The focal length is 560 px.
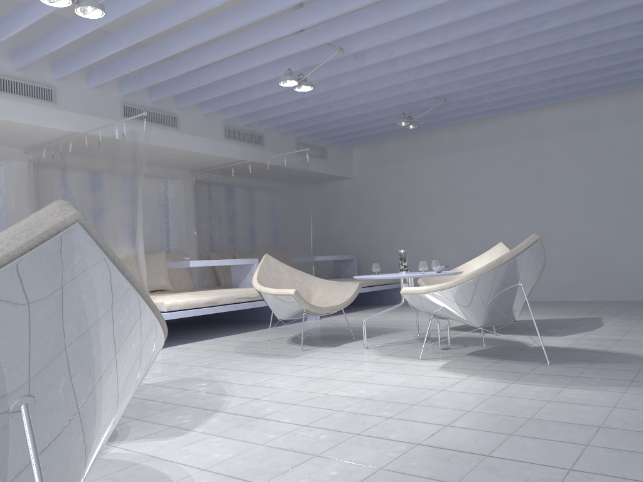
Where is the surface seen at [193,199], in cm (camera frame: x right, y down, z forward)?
(-175, -56, 761)

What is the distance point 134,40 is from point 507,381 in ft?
12.0

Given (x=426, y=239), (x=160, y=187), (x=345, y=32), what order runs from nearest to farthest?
(x=345, y=32), (x=160, y=187), (x=426, y=239)

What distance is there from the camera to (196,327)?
20.5ft

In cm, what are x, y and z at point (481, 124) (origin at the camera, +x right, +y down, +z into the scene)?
(225, -164, 783)

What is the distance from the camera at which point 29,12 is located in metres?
3.91

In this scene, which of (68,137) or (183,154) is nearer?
(68,137)

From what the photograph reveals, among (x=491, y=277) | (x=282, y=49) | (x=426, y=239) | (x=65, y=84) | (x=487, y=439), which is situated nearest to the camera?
(x=487, y=439)

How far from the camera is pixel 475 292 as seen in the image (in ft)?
10.6

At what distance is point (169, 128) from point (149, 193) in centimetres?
144

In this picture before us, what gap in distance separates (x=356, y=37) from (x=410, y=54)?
72cm

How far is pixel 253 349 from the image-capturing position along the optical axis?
440 centimetres

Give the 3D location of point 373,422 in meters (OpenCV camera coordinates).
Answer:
(0.21, 0.73, 2.24)

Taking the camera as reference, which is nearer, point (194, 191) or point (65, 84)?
point (65, 84)

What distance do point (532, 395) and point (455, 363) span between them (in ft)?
2.82

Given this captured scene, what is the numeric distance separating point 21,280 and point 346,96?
5.66m

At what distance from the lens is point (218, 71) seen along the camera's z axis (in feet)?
17.4

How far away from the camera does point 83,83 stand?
209 inches

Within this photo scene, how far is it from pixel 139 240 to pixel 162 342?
145 inches

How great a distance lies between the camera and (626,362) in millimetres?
3138

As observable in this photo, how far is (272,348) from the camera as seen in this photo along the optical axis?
4414 mm

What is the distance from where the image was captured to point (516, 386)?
8.91 feet

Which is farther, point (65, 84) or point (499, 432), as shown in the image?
point (65, 84)
